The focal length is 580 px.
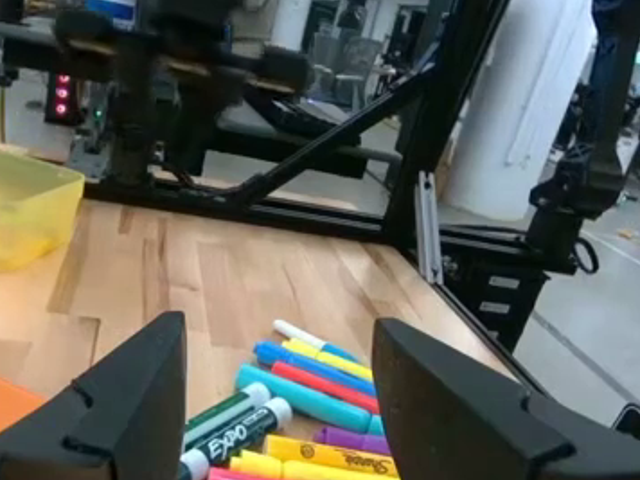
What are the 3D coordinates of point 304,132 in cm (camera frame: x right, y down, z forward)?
(-3.1, -19.4, 105.4)

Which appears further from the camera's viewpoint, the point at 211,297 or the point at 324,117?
the point at 324,117

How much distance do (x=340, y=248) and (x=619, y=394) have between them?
2.200 meters

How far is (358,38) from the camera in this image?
4.609 m

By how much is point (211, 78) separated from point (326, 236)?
389 millimetres

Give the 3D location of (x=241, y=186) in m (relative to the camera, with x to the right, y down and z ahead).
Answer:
(-0.103, -0.070, 0.746)

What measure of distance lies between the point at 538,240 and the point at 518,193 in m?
3.640

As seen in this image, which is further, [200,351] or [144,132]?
[144,132]

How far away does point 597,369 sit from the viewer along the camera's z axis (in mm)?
2676

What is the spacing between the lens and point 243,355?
451 millimetres

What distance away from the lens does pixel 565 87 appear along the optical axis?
13.317ft

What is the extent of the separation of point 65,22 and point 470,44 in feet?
1.644

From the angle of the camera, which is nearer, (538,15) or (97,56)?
(97,56)

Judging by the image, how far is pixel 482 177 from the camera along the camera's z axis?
169.67 inches

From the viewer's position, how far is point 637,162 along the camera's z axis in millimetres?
5006

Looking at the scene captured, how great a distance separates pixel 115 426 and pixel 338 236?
2.369 ft

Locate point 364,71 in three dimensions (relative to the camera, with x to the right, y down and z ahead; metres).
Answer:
(0.327, -1.331, 4.682)

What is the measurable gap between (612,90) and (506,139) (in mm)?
3542

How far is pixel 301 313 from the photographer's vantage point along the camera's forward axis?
0.547m

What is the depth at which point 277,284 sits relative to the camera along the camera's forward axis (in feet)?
1.948

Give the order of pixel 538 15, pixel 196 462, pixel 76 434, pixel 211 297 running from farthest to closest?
pixel 538 15
pixel 211 297
pixel 196 462
pixel 76 434

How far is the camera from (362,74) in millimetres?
4692

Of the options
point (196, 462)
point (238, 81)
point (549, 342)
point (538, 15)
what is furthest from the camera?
point (538, 15)
